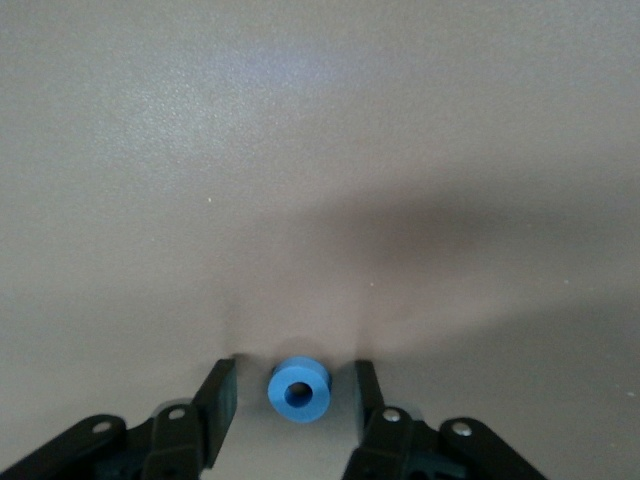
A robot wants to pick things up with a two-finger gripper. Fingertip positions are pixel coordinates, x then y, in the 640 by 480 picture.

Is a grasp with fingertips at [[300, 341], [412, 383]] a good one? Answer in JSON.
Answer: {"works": false, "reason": "slips"}

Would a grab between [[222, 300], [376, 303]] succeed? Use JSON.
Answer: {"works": false, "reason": "misses"}

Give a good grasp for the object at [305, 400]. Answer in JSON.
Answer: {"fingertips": [[246, 367], [358, 400]]}

